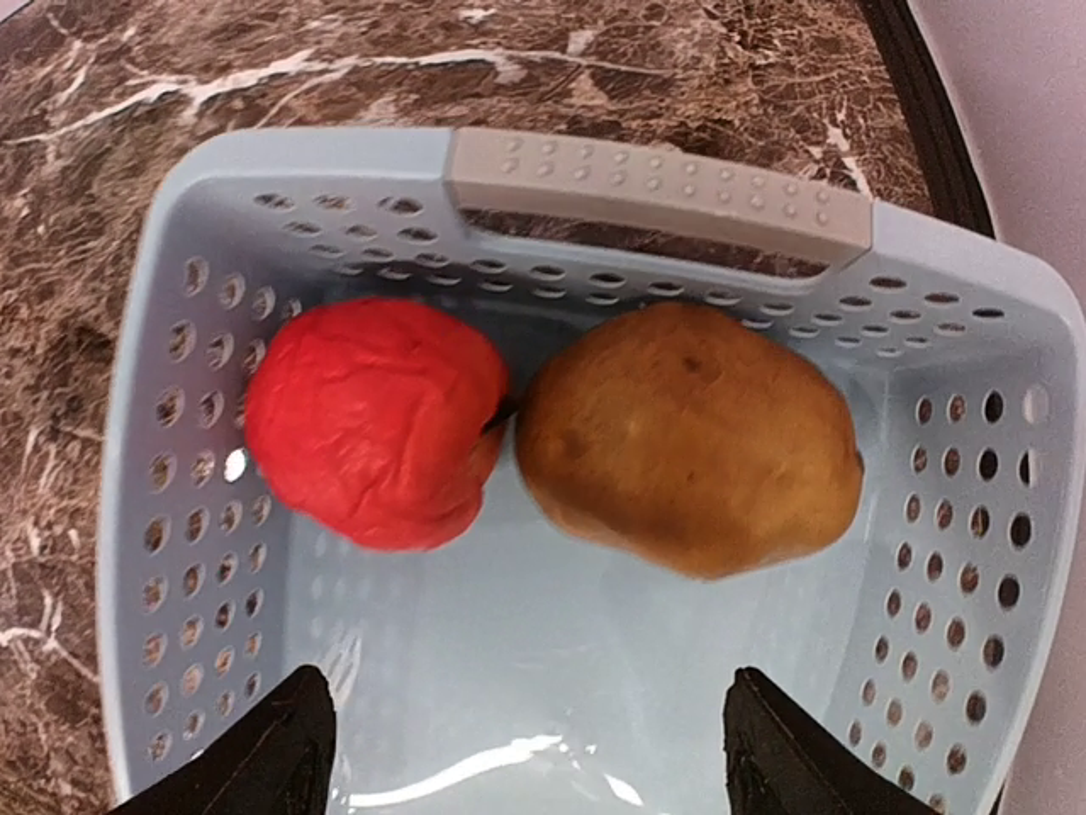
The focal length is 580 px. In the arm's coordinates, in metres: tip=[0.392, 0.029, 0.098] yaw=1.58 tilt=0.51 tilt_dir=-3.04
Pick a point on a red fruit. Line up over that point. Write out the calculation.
Red fruit: pixel (370, 399)
Going straight down, the gripper lands at: (544, 592)
Gap right in the image ≈ -0.032 m
Gap up in the image ≈ 0.055 m
Image right, in the arm's axes = (cos(yaw), sin(yaw)) = (cos(1.58), sin(1.58)) = (-0.009, 1.000)
Image up, in the arm's axes = (-sin(yaw), cos(yaw)) = (-1.000, -0.009)
Move = gap right · image right + gap up · image up = -0.032 · (-0.009, 1.000) + 0.055 · (-1.000, -0.009) = (-0.055, -0.032) m
Target = tip + move = (0.392, 0.029) + (-0.055, -0.032) = (0.337, -0.003) m
Distance to move = √((-0.055)² + (-0.032)²) = 0.064 m
Lined up already (within 0.02 m)? 0.064 ≥ 0.02, so no
